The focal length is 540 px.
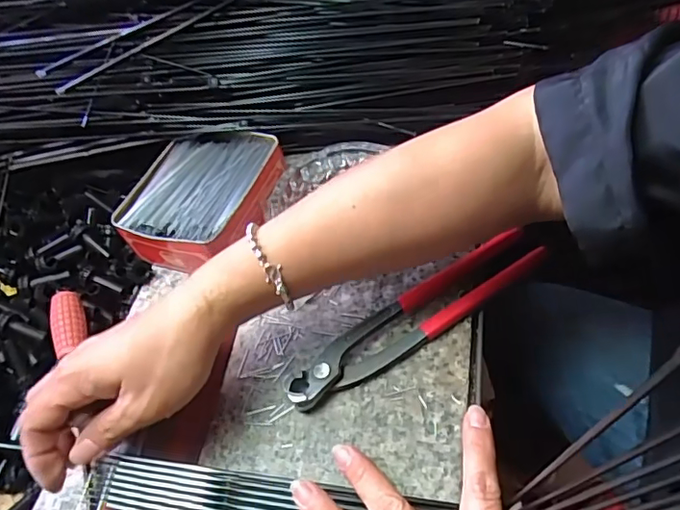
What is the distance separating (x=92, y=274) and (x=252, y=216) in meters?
0.14

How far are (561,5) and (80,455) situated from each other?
0.51 metres

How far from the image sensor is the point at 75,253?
439 mm

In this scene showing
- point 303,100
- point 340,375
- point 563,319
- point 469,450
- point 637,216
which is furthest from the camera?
point 563,319

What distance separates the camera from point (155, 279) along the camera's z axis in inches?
17.11

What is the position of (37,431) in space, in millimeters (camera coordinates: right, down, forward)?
(-162, 95, 291)

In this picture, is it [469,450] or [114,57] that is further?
[114,57]

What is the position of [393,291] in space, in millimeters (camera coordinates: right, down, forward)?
(39, 26, 385)

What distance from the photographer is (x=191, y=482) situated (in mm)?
301

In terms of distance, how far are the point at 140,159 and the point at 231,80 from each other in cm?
10.8

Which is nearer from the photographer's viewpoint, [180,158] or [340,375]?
[340,375]

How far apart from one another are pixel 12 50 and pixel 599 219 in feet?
1.65

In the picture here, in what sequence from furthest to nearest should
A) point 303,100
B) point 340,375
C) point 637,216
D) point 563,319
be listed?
1. point 563,319
2. point 303,100
3. point 340,375
4. point 637,216

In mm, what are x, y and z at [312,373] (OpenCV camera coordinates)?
(-17, 74, 337)

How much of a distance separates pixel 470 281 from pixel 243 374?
0.556 ft

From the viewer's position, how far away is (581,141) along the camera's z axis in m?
0.26

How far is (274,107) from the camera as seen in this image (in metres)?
0.45

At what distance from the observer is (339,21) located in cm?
45.6

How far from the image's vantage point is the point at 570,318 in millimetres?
508

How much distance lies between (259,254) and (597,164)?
0.18 m

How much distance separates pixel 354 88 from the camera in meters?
0.45

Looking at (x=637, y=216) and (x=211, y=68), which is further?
(x=211, y=68)

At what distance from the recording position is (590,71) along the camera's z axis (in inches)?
10.44
